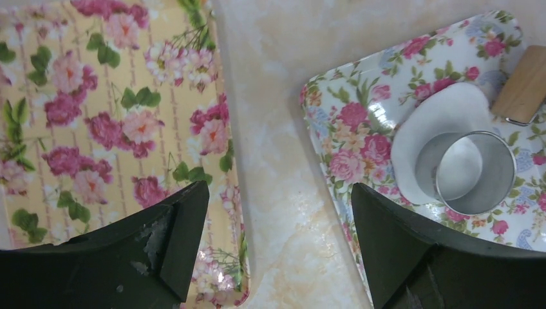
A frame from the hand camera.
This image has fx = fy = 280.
<question>If this photo were rotated 180 degrees, which side would the wooden roller at (522, 96) be on, left or right?
1) right
2) left</question>
<answer>2</answer>
<question>Which way should I slide the picture under the crop box to centre the white floral tray at (360, 98), left or right?
1) right
2) left</question>
<answer>2</answer>
